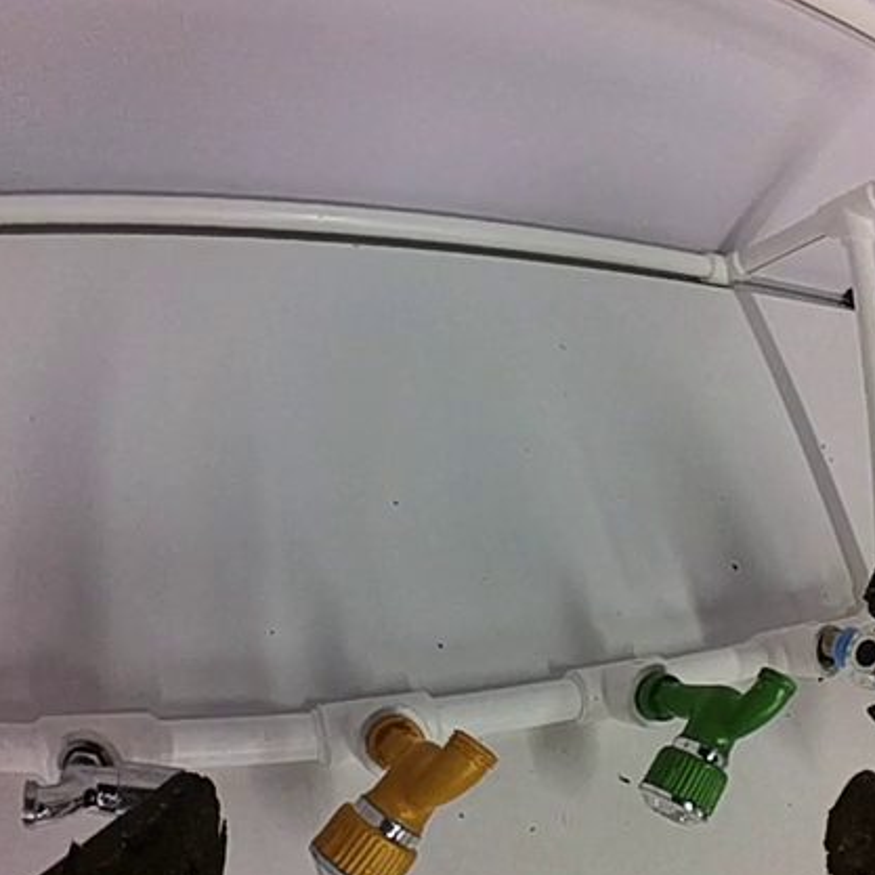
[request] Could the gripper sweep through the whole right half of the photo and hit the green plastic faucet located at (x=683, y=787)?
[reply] yes
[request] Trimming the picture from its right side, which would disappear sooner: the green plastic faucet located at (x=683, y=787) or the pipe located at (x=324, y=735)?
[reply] the green plastic faucet
